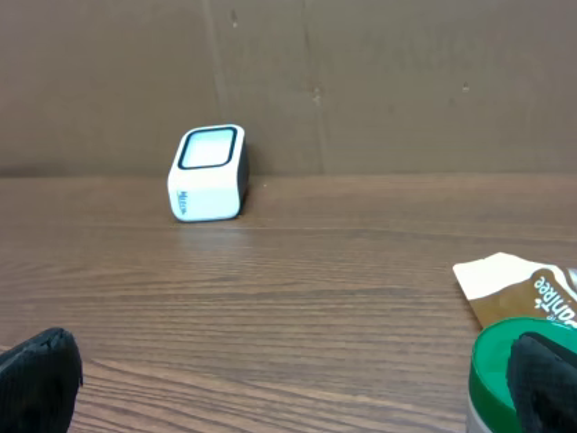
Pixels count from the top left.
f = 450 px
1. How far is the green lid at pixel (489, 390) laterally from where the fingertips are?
I need to move sideways to line up with the green lid at pixel (489, 390), and the move is 8.5 centimetres right.
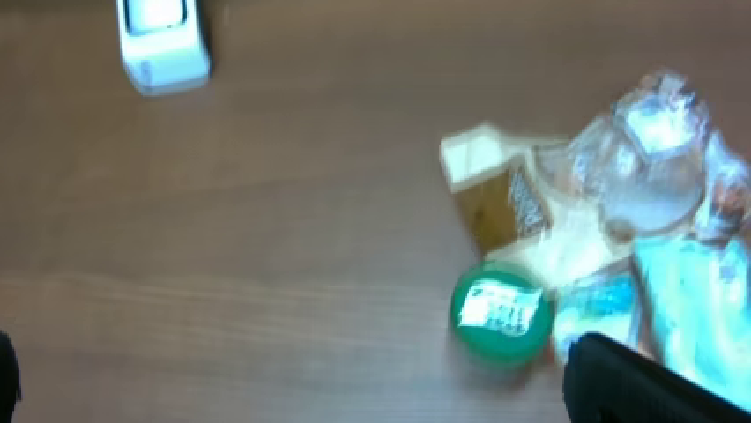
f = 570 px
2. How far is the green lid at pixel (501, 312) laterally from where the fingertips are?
I need to move sideways to line up with the green lid at pixel (501, 312), and the move is 13.6 centimetres right.
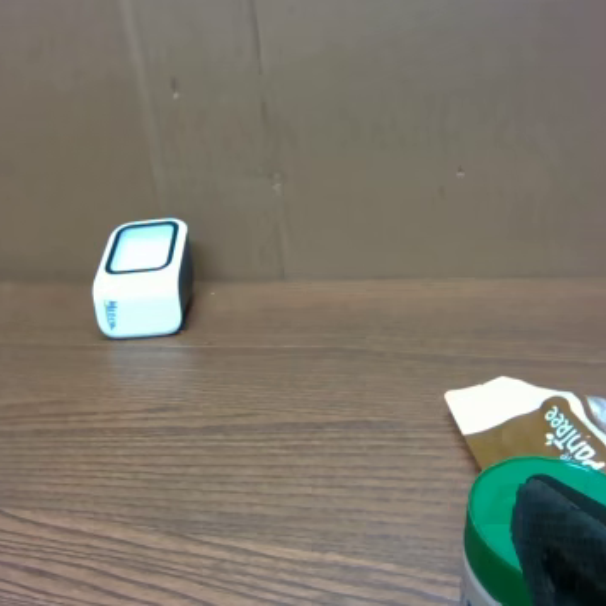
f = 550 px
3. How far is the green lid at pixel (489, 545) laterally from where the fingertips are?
I need to move sideways to line up with the green lid at pixel (489, 545), and the move is 8.5 centimetres right.
